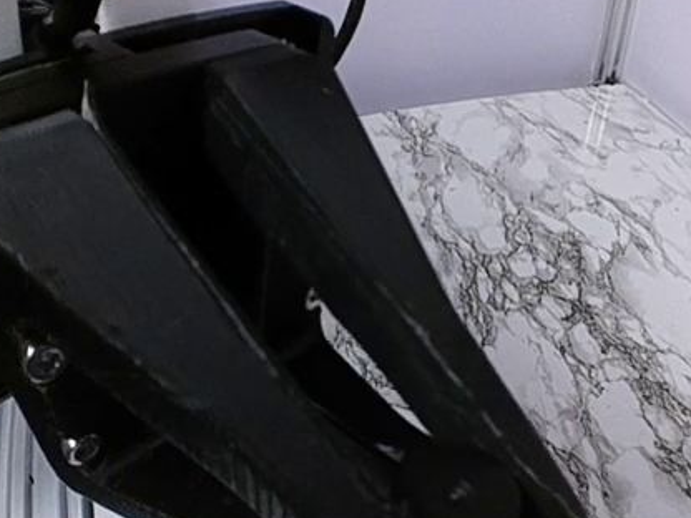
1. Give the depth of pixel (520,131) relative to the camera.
Looking through the camera, pixel (520,131) is about 63.6 centimetres away.
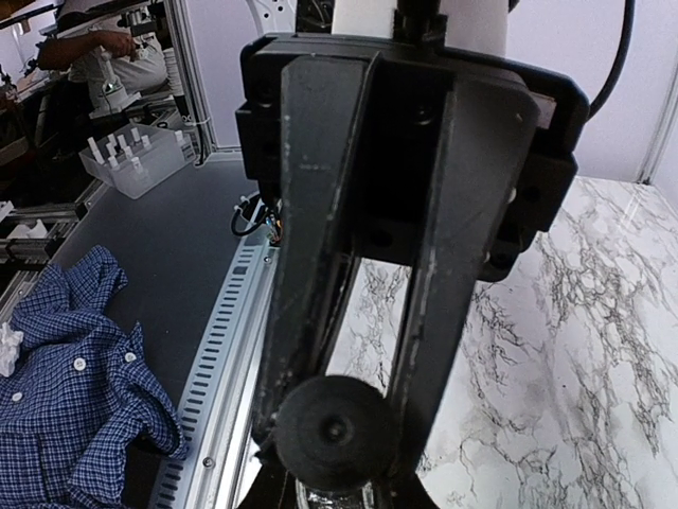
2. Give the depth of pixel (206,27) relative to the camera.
Looking through the camera, pixel (206,27) is about 57.6 centimetres away.
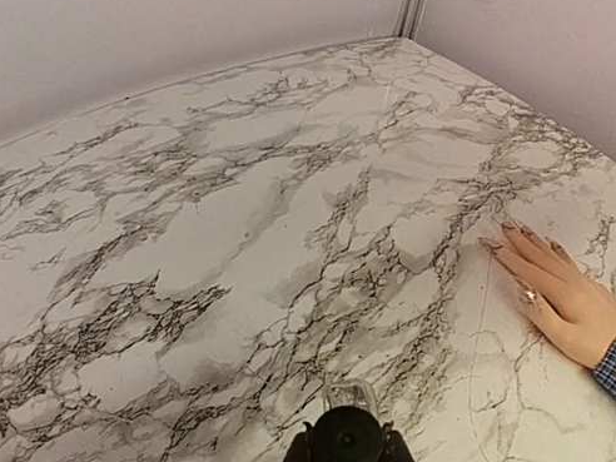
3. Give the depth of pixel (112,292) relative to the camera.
Looking through the camera, pixel (112,292) is about 29.2 centimetres away.
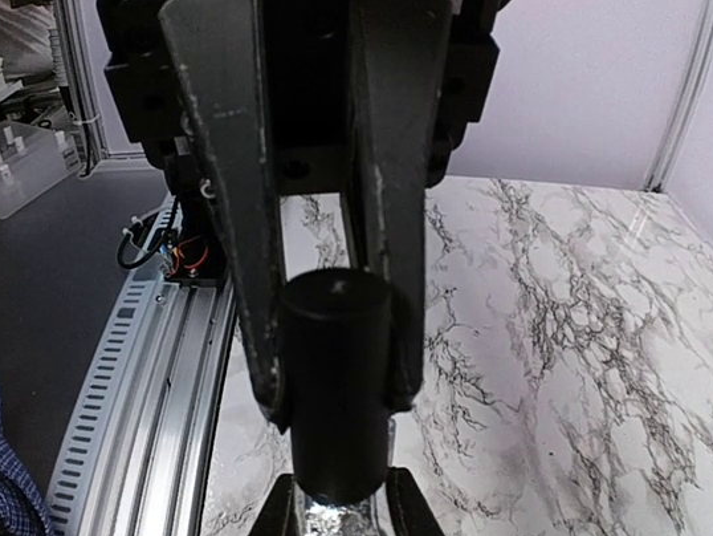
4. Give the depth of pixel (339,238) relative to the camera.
Looking through the camera, pixel (339,238) is about 54.4 centimetres away.
